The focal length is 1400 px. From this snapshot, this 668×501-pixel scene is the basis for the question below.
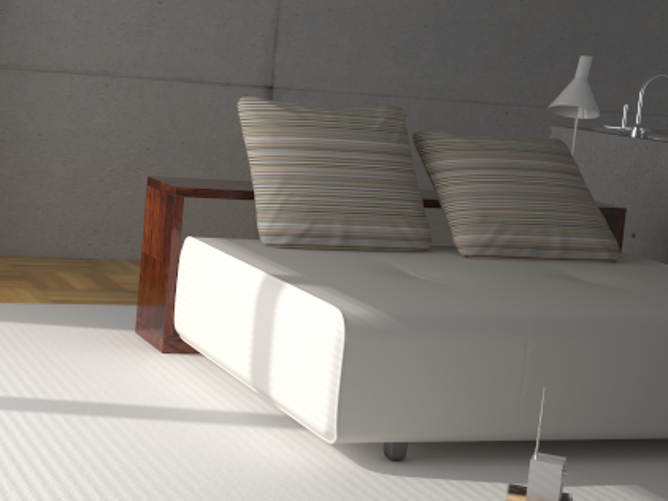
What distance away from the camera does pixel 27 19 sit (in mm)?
7841

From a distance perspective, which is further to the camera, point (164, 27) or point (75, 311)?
point (164, 27)

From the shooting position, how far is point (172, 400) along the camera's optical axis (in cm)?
522

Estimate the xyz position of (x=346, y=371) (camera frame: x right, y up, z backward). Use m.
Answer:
(0.04, -0.38, -4.52)

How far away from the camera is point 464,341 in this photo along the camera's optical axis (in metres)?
4.69

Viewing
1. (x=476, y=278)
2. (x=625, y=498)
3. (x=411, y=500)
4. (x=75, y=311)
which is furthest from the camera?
(x=75, y=311)

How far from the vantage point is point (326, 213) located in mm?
5818

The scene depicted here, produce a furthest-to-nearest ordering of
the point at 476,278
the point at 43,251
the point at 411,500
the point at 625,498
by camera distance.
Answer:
the point at 43,251 → the point at 476,278 → the point at 625,498 → the point at 411,500

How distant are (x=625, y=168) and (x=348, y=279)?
9.97 ft

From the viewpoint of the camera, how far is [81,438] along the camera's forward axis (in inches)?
181

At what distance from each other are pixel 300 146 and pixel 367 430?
1.67 metres

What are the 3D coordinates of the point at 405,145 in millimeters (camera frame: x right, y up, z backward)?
(306, 462, -6186)

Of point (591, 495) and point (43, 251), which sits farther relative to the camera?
point (43, 251)

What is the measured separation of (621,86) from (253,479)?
5920mm

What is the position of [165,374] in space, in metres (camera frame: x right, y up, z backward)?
(-0.67, -0.50, -5.59)

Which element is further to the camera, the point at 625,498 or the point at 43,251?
the point at 43,251

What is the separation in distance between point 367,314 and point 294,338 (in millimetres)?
337

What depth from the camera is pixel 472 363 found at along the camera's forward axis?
4.71 metres

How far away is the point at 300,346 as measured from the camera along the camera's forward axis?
4738mm

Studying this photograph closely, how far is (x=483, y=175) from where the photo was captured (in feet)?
20.4

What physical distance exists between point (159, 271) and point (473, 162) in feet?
4.78

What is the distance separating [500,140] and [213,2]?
101 inches

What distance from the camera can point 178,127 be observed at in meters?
8.34
